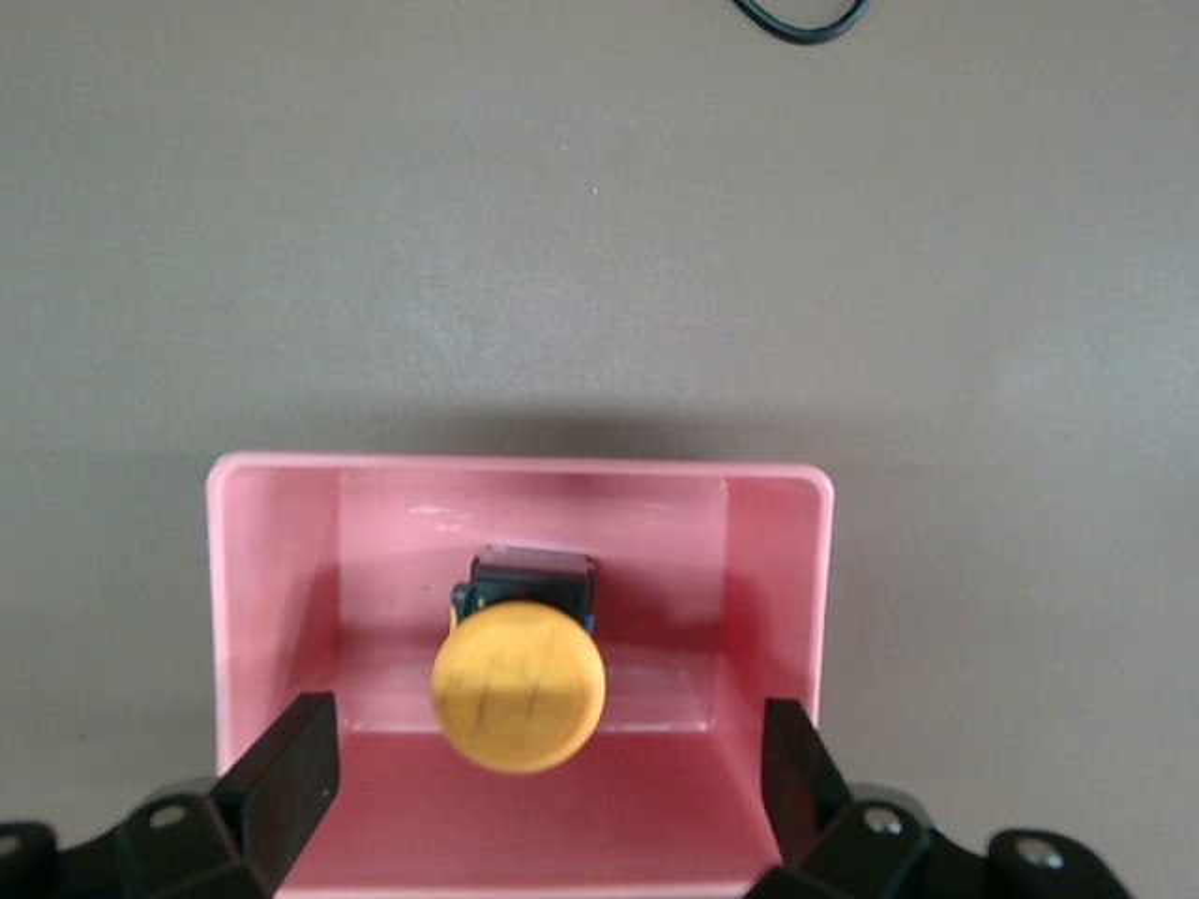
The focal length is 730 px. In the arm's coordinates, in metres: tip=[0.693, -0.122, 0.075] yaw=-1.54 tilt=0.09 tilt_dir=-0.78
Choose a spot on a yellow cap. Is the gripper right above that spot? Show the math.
Yellow cap: at (518, 669)
Spot straight below the gripper: (556, 716)
Gap right in the picture: about -0.009 m
Gap up in the picture: about 0.012 m
Picture right, in the arm's axes = (cos(yaw), sin(yaw)) = (cos(-1.54), sin(-1.54)) = (0.031, -1.000)
Picture up, in the arm's axes = (-sin(yaw), cos(yaw)) = (1.000, 0.031)
Move = gap right * picture right + gap up * picture up = -0.009 * (0.031, -1.000) + 0.012 * (1.000, 0.031) = (0.012, 0.009) m
New position = tip + move = (0.693, -0.122) + (0.012, 0.009) = (0.705, -0.113) m
Length of the move = sqrt(0.012^2 + 0.009^2) = 0.015 m
Lined up (within 0.02 m)? 0.015 < 0.02, so yes
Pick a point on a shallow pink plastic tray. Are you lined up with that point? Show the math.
Shallow pink plastic tray: at (340, 551)
Spot straight below the gripper: (556, 716)
Gap right in the picture: about -0.069 m
Gap up in the picture: about 0.025 m
Picture right, in the arm's axes = (cos(yaw), sin(yaw)) = (cos(-1.54), sin(-1.54)) = (0.031, -1.000)
Picture up, in the arm's axes = (-sin(yaw), cos(yaw)) = (1.000, 0.031)
Move = gap right * picture right + gap up * picture up = -0.069 * (0.031, -1.000) + 0.025 * (1.000, 0.031) = (0.023, 0.070) m
New position = tip + move = (0.693, -0.122) + (0.023, 0.070) = (0.716, -0.052) m
Length of the move = sqrt(0.023^2 + 0.070^2) = 0.074 m
Lined up (within 0.02 m)? 0.074 >= 0.02, so no
